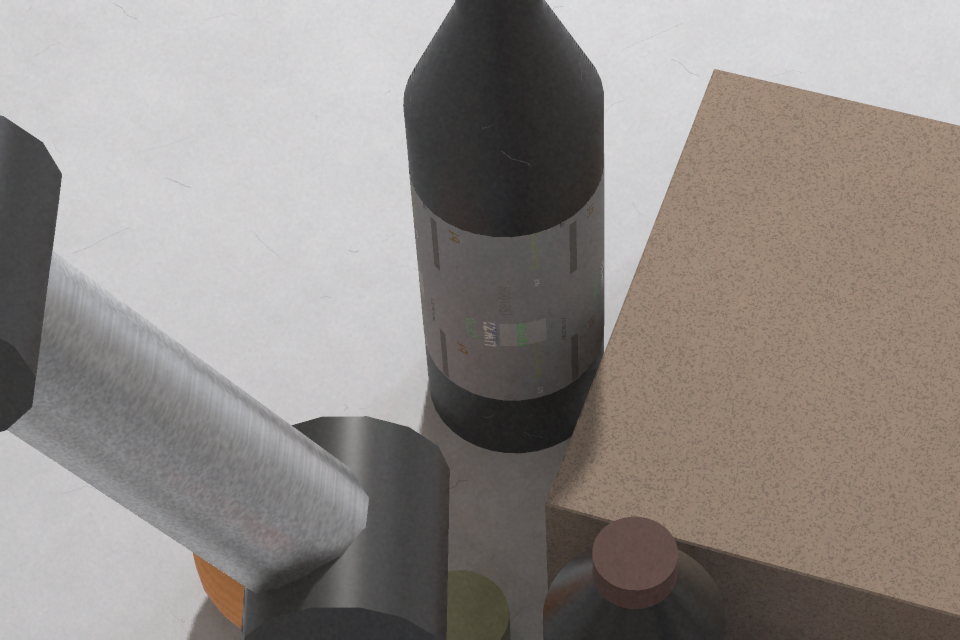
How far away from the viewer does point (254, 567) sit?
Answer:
Approx. 83.7 centimeters
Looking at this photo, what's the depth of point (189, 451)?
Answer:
Approx. 79.9 centimeters
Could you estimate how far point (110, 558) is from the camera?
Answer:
Approx. 111.7 centimeters
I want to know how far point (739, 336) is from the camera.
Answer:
Approx. 107.1 centimeters
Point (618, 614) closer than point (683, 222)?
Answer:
Yes
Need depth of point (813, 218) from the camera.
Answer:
Approx. 110.4 centimeters
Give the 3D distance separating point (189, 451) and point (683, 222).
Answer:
Approx. 36.0 centimeters
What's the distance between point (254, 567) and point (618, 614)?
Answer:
Approx. 16.2 centimeters
